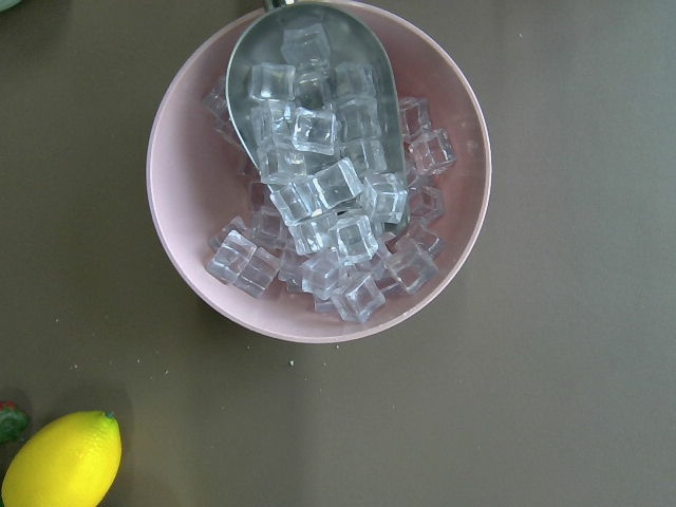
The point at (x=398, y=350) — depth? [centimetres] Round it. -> Around 37cm.
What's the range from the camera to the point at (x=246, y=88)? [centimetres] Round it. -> About 29cm.
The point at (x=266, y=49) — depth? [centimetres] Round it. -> About 28cm.
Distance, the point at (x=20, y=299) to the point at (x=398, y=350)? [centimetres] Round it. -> It's about 30cm.
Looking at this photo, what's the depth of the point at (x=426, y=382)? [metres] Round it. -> The depth is 0.37m.
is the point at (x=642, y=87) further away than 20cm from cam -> Yes.
